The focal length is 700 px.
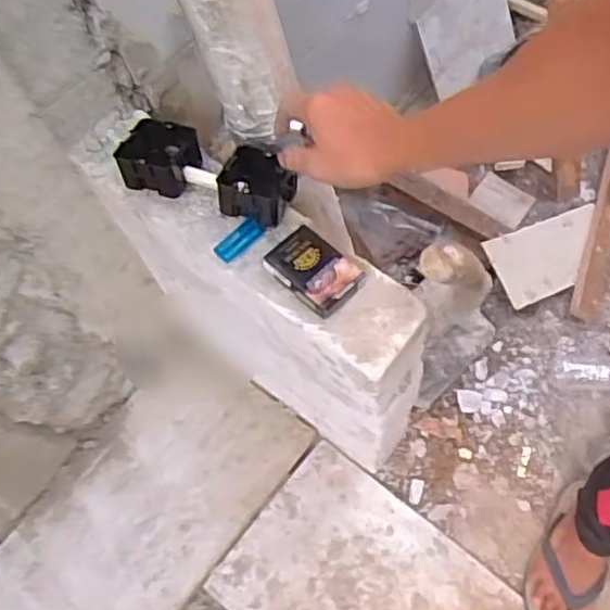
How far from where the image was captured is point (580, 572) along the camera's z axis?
1.087 meters

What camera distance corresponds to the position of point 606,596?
111.8cm

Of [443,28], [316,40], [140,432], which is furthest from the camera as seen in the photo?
[443,28]

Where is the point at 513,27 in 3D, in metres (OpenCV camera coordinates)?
(0.466, -0.619, 1.510)

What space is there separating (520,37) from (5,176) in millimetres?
1180

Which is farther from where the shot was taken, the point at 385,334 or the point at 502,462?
the point at 502,462

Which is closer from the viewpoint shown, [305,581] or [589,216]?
[305,581]

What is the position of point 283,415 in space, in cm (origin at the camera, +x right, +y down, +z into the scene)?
(-3.5, 18.6, 120.5)

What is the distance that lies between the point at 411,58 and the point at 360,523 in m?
0.877

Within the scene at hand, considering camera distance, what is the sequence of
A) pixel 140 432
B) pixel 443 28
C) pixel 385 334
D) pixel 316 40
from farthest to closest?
pixel 443 28
pixel 140 432
pixel 316 40
pixel 385 334

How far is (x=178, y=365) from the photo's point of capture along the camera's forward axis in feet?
4.049

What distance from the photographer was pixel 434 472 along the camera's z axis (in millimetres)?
1214

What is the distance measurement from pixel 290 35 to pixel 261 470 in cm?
69.9

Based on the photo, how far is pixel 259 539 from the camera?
116.3cm

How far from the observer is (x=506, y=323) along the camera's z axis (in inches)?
52.09

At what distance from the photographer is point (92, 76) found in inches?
30.03

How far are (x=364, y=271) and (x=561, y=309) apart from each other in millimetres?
762

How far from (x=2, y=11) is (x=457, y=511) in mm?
977

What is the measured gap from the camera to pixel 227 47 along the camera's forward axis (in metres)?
0.659

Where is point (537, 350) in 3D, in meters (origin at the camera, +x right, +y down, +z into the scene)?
(0.440, 0.085, 1.309)

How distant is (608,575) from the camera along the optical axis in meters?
1.130

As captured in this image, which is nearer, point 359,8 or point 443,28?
point 359,8

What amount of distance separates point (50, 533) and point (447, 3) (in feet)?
3.851
